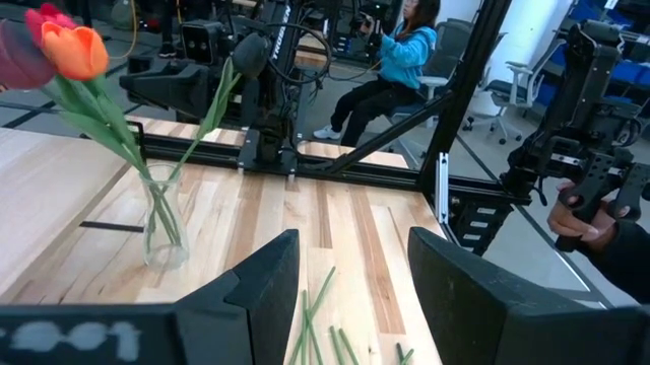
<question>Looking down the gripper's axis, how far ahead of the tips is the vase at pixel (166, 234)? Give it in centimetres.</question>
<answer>approximately 32.8 cm</answer>
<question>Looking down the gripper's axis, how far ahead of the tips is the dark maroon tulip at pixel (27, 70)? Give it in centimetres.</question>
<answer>approximately 16.1 cm</answer>
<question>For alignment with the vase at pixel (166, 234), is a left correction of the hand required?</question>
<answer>yes</answer>
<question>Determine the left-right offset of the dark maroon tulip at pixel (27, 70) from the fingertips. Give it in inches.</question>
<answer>9.2 in to the left</answer>
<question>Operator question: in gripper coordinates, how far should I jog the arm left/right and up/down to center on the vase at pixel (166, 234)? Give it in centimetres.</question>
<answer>24.7 cm to the left, then 17.6 cm down</answer>
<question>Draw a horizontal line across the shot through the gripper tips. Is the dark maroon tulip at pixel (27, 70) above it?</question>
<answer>yes</answer>
